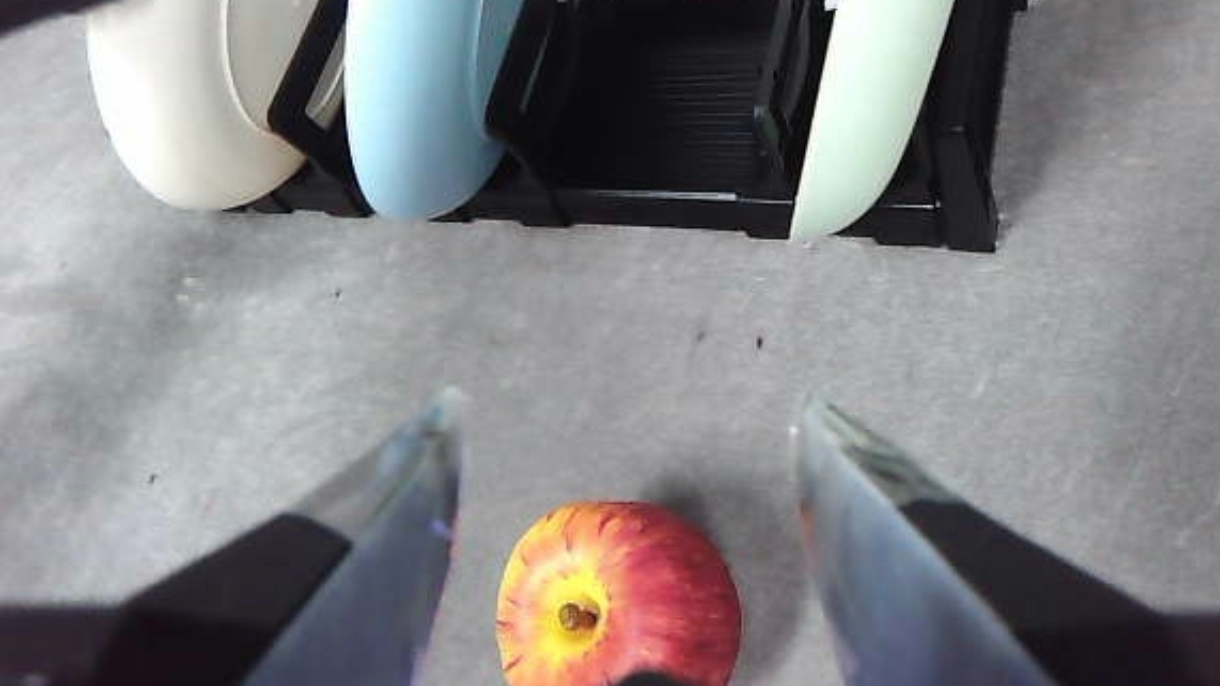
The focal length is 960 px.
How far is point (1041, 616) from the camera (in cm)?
7.9
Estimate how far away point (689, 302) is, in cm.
38.2
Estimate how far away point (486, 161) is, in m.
0.385
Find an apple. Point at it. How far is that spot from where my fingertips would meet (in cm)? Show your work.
Where the fingertips would meet: pixel (631, 424), depth ~ 13.4 cm
Apple: pixel (618, 605), depth ~ 27.1 cm
Ahead = object depth - fingertip depth = 27.1 - 13.4 = 13.7 cm
Right of the fingertips ~ -0.4 cm
Down from the fingertips ~ 7.7 cm
Straight-line distance = sqrt(ahead**2 + right**2 + down**2) = sqrt(13.7**2 + (-0.4)**2 + 7.7**2) = 15.7 cm
